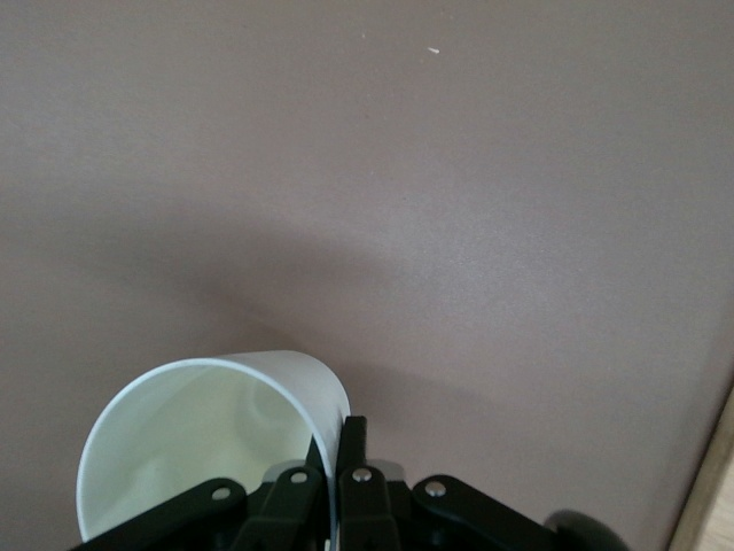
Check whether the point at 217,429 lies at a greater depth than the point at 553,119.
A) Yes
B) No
B)

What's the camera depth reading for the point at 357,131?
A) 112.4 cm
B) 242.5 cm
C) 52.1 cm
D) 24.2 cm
D)

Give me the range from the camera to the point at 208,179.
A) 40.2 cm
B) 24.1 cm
B)

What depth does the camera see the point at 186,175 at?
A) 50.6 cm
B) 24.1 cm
B)

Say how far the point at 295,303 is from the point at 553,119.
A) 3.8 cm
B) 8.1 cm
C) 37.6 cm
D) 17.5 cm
D)

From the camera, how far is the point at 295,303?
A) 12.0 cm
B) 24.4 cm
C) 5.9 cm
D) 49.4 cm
B)

